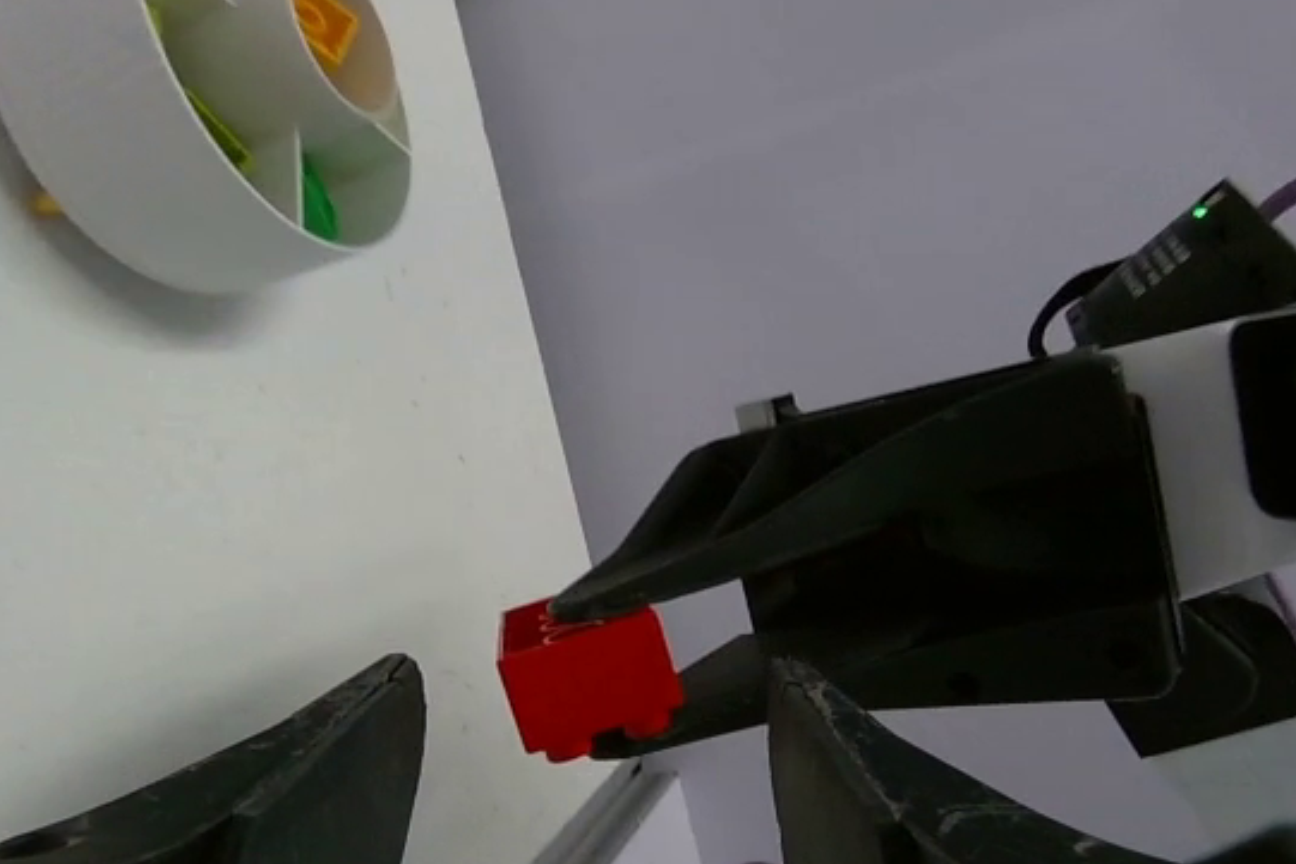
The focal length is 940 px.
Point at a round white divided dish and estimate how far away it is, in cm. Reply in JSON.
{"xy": [104, 75], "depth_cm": 30.2}
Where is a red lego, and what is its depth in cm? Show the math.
Pixel: (583, 683)
Endpoints: (508, 694), (667, 647)
Apparent size = √((667 − 508)² + (694 − 647)²) = 166 px
Physical size ≈ 3.1 cm
Distance = focal length × physical size / apparent size = 940 × 3.1 / 166 = 17.6 cm
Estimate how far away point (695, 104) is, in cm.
71.8
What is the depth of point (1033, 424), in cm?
18.8
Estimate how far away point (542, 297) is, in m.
0.787
